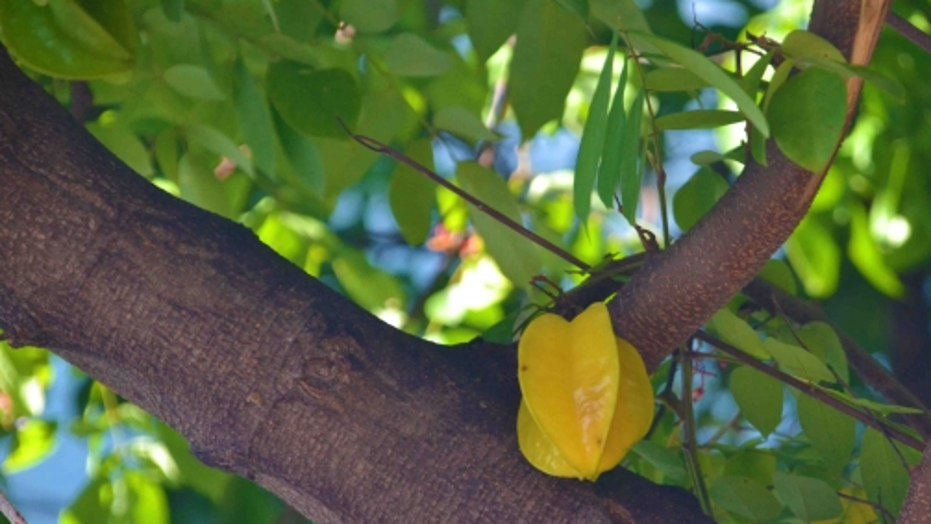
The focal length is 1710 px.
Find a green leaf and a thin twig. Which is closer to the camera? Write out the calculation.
Green leaf: at (593, 139), depth ≈ 75.4 cm
Thin twig: at (465, 197), depth ≈ 90.6 cm
Comparison: 75.4 < 90.6
Closer to the camera: green leaf
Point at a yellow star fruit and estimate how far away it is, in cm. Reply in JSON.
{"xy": [580, 395], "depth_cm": 81.4}
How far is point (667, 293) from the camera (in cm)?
82.2
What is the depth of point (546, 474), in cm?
80.3
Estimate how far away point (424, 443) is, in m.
0.803
